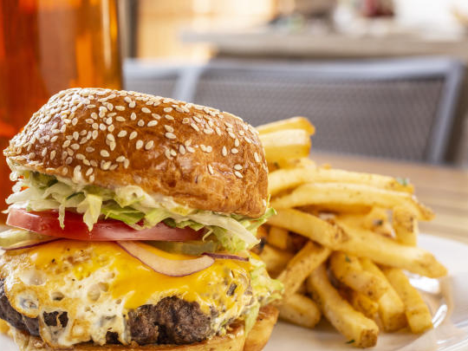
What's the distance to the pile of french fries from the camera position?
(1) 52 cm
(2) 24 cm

1

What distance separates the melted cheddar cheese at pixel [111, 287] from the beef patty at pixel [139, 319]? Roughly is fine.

2 cm

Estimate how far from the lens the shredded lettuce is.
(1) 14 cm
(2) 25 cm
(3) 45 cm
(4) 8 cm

3

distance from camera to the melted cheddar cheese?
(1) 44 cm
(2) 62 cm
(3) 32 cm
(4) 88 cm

1

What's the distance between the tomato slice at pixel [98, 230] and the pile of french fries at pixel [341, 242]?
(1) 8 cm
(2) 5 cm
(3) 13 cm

3

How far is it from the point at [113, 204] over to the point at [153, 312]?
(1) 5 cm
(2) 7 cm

1

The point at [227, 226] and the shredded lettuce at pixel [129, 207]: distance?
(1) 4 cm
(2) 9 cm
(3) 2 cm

1

